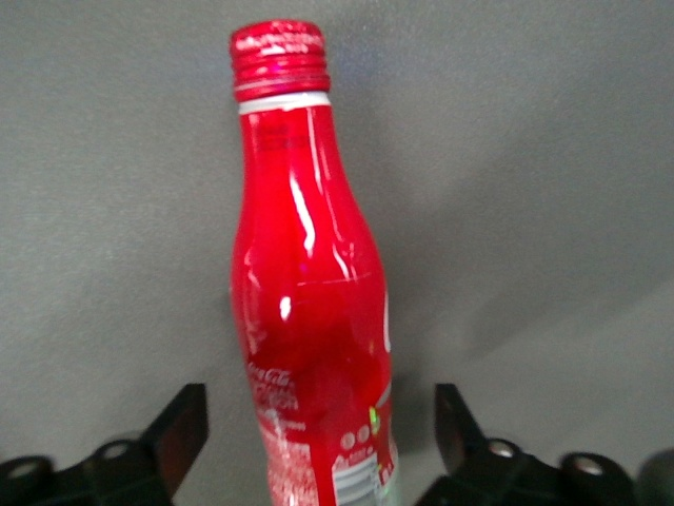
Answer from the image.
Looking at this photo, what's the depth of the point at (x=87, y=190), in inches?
5.8 inches
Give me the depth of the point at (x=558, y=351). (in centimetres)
17.9 centimetres
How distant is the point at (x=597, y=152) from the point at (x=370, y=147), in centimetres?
9.0 centimetres
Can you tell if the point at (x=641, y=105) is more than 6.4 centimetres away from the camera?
yes
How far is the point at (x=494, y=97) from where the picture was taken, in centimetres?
14.9 centimetres
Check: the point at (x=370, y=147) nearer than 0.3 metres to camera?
yes
